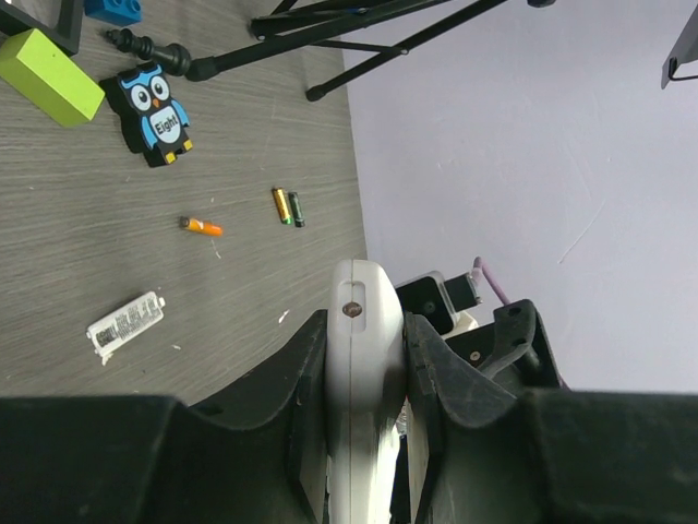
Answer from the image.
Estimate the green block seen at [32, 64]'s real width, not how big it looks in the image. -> Roughly 3.3 cm.
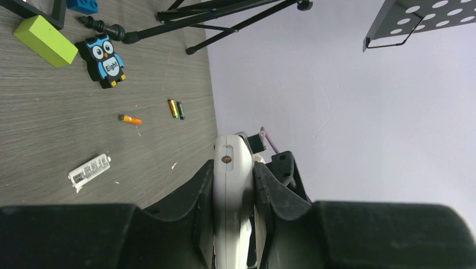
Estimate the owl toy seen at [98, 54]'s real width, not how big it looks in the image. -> Roughly 4.9 cm.
